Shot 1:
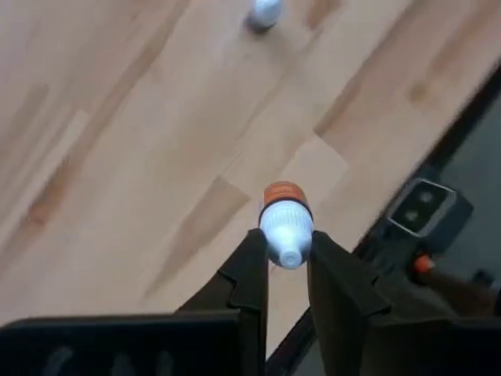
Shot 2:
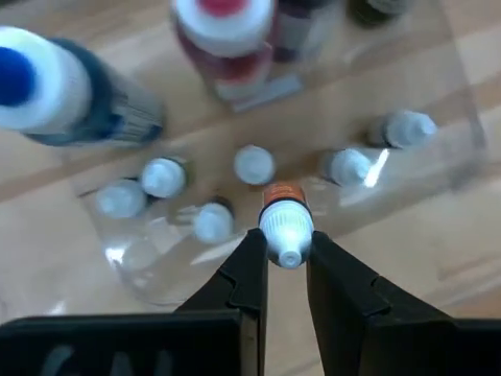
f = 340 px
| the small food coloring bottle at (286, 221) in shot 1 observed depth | 104 mm |
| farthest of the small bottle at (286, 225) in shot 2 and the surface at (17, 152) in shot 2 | the surface at (17, 152) in shot 2 |
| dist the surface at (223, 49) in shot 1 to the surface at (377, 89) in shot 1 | 124 mm |
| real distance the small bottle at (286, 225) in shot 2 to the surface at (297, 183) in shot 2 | 94 mm |
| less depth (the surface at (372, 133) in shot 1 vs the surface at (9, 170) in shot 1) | the surface at (9, 170) in shot 1 |
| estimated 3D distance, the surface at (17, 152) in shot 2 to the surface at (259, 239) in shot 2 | 165 mm |
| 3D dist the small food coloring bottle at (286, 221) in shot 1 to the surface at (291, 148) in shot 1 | 168 mm |
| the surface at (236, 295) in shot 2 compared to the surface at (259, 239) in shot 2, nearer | the surface at (236, 295) in shot 2 |
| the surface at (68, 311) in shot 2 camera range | 201 mm |
